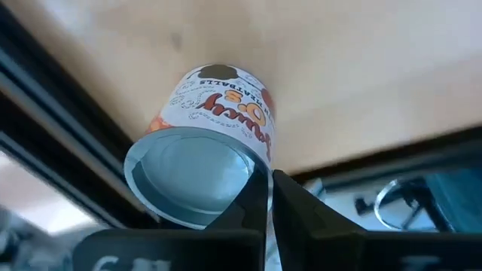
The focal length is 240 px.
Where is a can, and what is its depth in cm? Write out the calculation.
Position in the image: (203, 147)
Edge pixels: (160, 215), (259, 81)
Apparent size = sqrt((259 - 160)^2 + (215 - 81)^2) = 167 px
Actual size ≈ 8.5 cm
Depth = focal length * actual size / apparent size = 240 * 8.5 / 167 = 12.2 cm
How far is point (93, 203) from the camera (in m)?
0.191
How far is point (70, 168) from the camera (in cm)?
17.7
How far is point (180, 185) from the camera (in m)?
0.128
